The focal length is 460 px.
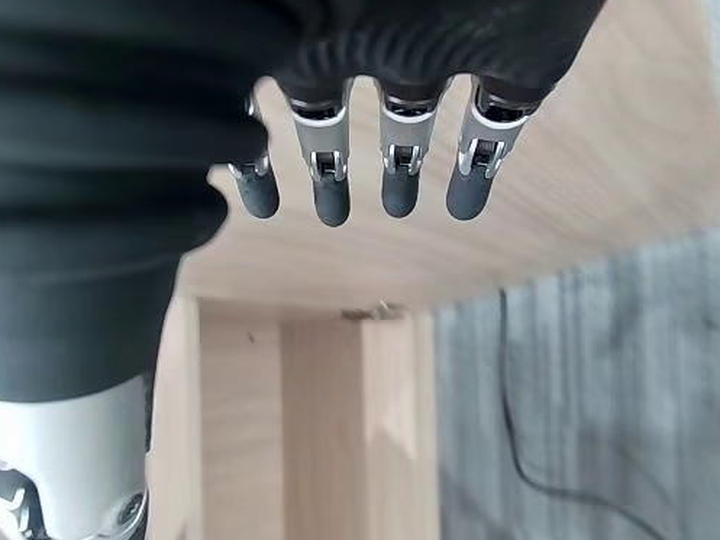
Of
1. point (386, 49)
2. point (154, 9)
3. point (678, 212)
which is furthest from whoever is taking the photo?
point (678, 212)

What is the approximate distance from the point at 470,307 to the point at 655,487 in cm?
32.9

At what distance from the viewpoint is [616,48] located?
216mm

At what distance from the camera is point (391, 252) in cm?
46.2

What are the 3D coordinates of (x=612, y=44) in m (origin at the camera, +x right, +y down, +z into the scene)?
(0.103, -0.092, 0.214)

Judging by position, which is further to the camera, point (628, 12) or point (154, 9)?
point (628, 12)

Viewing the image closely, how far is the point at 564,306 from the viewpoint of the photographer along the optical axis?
67.6cm

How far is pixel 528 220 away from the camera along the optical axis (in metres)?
0.437

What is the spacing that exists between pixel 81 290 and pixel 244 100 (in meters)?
0.031

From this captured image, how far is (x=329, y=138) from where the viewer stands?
133 millimetres

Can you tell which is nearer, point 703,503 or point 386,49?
point 386,49

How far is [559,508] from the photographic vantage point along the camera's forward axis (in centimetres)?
64.6

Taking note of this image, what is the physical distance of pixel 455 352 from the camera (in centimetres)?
76.3

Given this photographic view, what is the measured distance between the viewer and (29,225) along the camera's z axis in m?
0.042

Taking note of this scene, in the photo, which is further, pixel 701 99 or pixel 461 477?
pixel 461 477

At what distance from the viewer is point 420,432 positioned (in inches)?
29.24

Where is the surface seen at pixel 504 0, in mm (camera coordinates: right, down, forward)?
(20, -37, 72)

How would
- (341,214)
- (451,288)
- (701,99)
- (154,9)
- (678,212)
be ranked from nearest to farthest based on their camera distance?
(154,9) → (341,214) → (701,99) → (678,212) → (451,288)

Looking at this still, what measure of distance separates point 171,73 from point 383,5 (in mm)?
35

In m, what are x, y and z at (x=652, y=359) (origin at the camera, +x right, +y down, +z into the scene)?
(0.362, 0.115, 0.606)

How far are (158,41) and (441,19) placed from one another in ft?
0.146

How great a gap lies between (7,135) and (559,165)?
1.108 ft

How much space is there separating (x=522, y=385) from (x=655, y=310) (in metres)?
0.193
